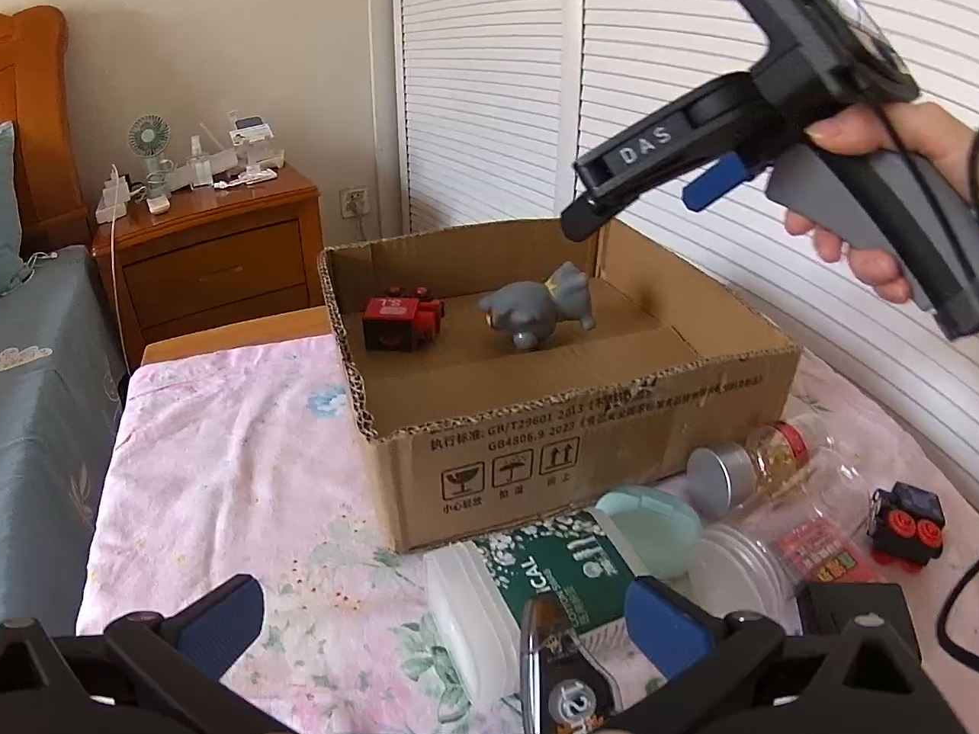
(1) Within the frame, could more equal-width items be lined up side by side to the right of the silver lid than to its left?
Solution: No
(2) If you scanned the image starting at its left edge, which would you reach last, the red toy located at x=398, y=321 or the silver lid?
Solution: The silver lid
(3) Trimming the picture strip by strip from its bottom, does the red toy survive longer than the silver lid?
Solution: Yes
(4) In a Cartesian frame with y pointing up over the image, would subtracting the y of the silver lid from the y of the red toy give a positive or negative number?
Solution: Positive
